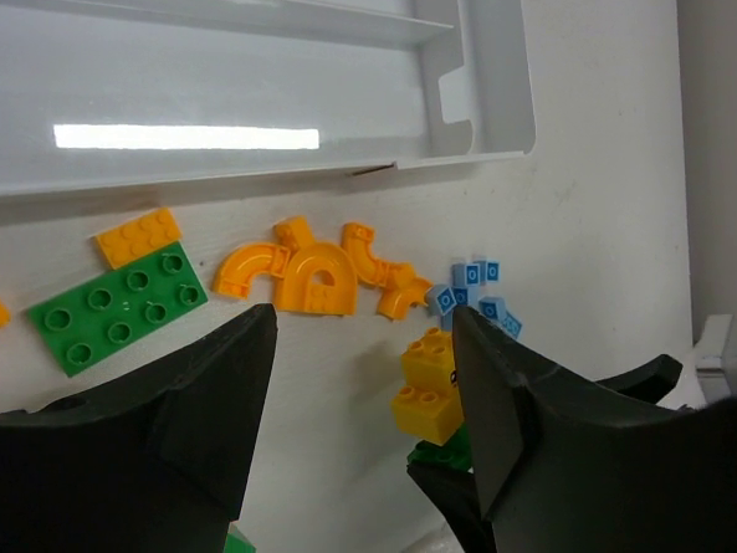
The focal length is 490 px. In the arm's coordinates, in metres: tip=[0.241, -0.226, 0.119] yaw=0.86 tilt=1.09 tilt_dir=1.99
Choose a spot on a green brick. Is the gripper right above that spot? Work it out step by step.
Green brick: pixel (86, 323)
Where the gripper would land: (229, 302)
Error right in the picture ~ -0.063 m
Error up in the picture ~ -0.007 m
Picture right, in the arm's axes = (cos(yaw), sin(yaw)) = (cos(0.86), sin(0.86)) = (0.652, 0.758)
Picture up, in the arm's axes = (-sin(yaw), cos(yaw)) = (-0.758, 0.652)
Move = error right * picture right + error up * picture up = -0.063 * (0.652, 0.758) + (-0.007) * (-0.758, 0.652) = (-0.036, -0.052) m
New position = tip + move = (0.241, -0.226) + (-0.036, -0.052) = (0.205, -0.278) m
Length of the move = sqrt((-0.036)**2 + (-0.052)**2) = 0.063 m
Lined up (within 0.02 m)? 0.063 >= 0.02, so no
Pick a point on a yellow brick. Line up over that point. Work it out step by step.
Yellow brick: pixel (151, 233)
Where the gripper would land: (229, 302)
Error right in the picture ~ -0.039 m
Error up in the picture ~ 0.031 m
Picture right, in the arm's axes = (cos(yaw), sin(yaw)) = (cos(0.86), sin(0.86)) = (0.652, 0.758)
Picture up, in the arm's axes = (-sin(yaw), cos(yaw)) = (-0.758, 0.652)
Move = error right * picture right + error up * picture up = -0.039 * (0.652, 0.758) + 0.031 * (-0.758, 0.652) = (-0.049, -0.009) m
New position = tip + move = (0.241, -0.226) + (-0.049, -0.009) = (0.192, -0.235) m
Length of the move = sqrt((-0.049)**2 + (-0.009)**2) = 0.050 m
Lined up already (within 0.02 m)? 0.050 >= 0.02, so no
